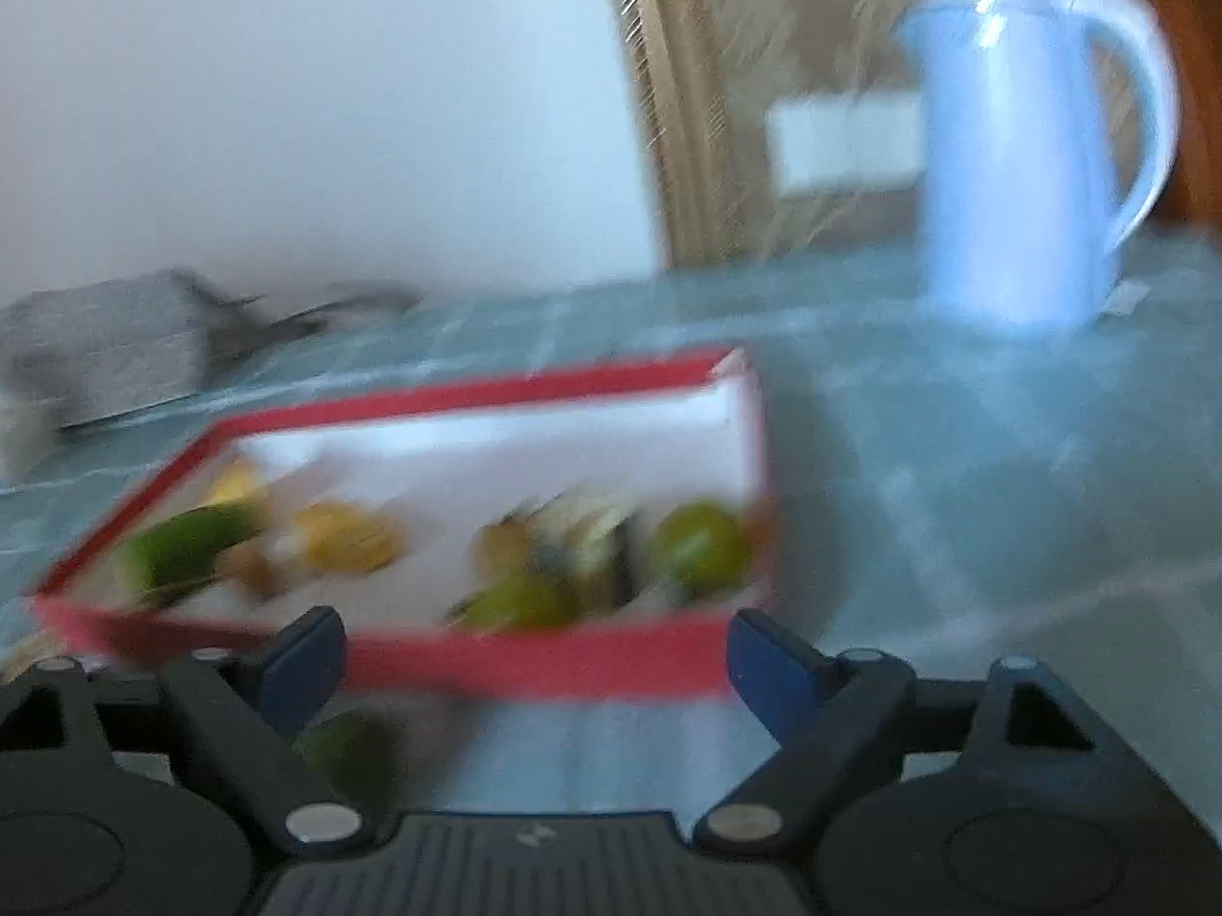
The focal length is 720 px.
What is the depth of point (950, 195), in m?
0.41
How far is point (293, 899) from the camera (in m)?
0.04
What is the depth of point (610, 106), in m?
0.72
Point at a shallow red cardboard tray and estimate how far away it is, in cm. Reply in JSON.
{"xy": [579, 417], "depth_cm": 36.8}
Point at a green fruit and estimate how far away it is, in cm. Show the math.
Pixel: (701, 547)
Edges: (656, 573), (743, 530)
Apparent size = √((743 - 656)² + (573 - 530)²) = 97 px
Actual size ≈ 3.2 cm
Distance from the camera = focal length · actual size / apparent size = 720 · 3.2 / 97 = 23.8 cm
